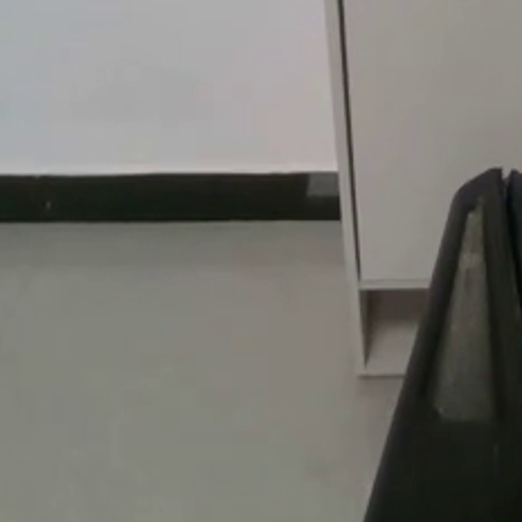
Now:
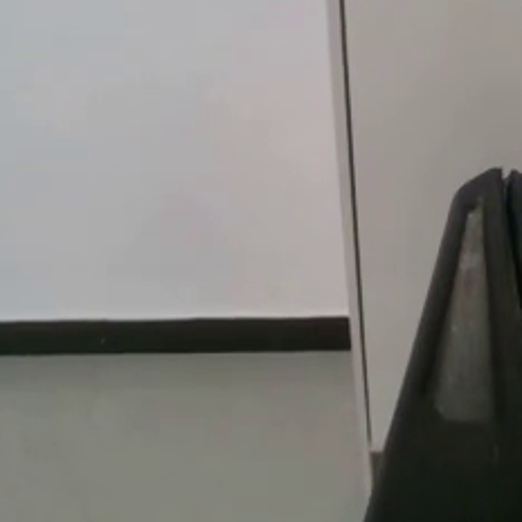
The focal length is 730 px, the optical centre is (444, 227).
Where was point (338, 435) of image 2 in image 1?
[324, 305]
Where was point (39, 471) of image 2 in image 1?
out of view
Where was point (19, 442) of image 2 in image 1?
out of view
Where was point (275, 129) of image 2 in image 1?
out of view
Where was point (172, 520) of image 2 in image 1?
[117, 396]
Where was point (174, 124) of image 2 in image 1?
out of view
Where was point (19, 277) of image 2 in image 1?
out of view
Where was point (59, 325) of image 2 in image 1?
out of view
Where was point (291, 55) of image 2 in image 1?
out of view
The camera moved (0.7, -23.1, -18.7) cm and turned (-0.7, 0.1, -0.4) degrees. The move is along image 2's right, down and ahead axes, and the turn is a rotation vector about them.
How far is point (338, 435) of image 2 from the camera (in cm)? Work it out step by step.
In image 1: (324, 305)
Lens distortion: small
With the camera's turn undone = (324, 305) rotated by (0.7, -0.1, 0.4) degrees = (322, 295)
Shift in y = 295 - 435 = -140 px
Pixels from centre = 295 - 227 = 68 px
Depth = (focal length × move down - pixels from centre × move ahead) / shift = (730 × (-23.1) - 68 × (-18.7)) / (-140) = (-16863 - (-1271.6)) / (-140) = -15591.4 / (-140) = 111.4 cm
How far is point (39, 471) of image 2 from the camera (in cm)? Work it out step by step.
In image 1: out of view, so can't triangulate
Depth by eye ≈ 105.6 cm
